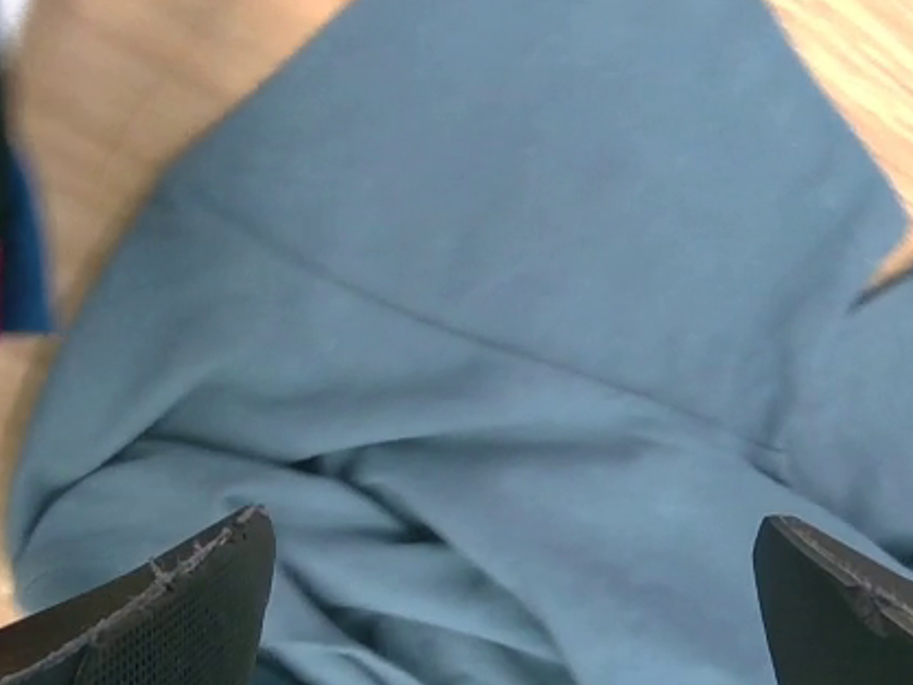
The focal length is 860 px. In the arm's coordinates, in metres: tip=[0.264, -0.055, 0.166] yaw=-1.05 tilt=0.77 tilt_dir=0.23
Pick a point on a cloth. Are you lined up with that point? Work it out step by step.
Cloth: pixel (502, 303)
Where the gripper would land if lowered straight down: (403, 413)
Offset right in the picture ≈ 0.034 m
Offset up in the picture ≈ 0.038 m
Picture right, in the arm's axes = (cos(yaw), sin(yaw)) = (cos(-1.05), sin(-1.05)) = (0.498, -0.867)
Picture up, in the arm's axes = (-sin(yaw), cos(yaw)) = (0.867, 0.498)
Move = offset right * picture right + offset up * picture up = 0.034 * (0.498, -0.867) + 0.038 * (0.867, 0.498) = (0.050, -0.011) m
New position = tip + move = (0.264, -0.055) + (0.050, -0.011) = (0.314, -0.066) m
Distance to move = sqrt(0.050^2 + (-0.011)^2) = 0.051 m
Lined up (within 0.02 m)? 0.051 >= 0.02, so no
